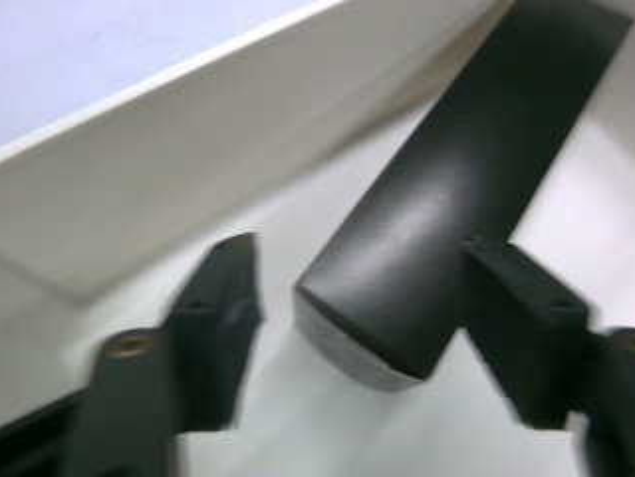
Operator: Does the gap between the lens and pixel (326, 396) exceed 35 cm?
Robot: No.
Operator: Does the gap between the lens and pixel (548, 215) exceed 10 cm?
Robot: Yes.
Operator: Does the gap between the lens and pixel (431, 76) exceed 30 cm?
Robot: No.
